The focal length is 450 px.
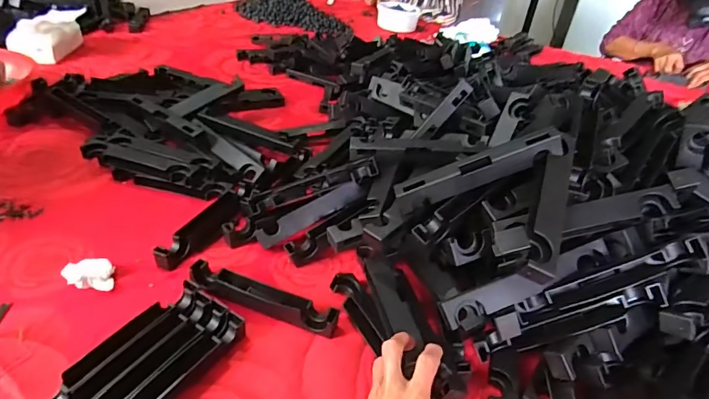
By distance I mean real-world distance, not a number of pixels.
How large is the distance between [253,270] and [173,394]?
0.19m

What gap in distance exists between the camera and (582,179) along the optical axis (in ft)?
1.68

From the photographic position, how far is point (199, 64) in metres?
1.19

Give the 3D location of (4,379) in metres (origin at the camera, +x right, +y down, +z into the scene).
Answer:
(-0.364, 0.187, 0.473)

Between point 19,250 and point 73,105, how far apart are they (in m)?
0.35

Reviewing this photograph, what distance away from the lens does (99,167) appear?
782mm

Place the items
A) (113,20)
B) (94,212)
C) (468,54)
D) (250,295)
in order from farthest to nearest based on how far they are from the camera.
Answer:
(113,20), (468,54), (94,212), (250,295)

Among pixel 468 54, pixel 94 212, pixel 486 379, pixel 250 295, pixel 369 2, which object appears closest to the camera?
pixel 486 379

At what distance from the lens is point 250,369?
499 millimetres

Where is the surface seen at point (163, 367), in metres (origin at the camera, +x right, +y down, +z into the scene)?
(-0.199, 0.175, 0.468)

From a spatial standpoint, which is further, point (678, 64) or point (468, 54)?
point (678, 64)

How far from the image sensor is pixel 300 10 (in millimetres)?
1652

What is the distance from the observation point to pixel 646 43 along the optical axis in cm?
153.7

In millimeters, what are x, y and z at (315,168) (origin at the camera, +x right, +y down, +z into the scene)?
(-67, -54, 781)

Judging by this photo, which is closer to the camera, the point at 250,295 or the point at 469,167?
the point at 469,167

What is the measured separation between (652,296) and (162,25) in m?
1.48

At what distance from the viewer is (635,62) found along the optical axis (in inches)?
62.28

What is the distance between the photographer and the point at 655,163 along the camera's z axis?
1.877ft

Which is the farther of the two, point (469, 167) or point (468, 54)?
point (468, 54)

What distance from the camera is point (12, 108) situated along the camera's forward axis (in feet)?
2.85

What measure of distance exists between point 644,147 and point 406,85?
40.6 centimetres

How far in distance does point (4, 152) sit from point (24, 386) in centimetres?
52.0

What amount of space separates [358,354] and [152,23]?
133.4 cm
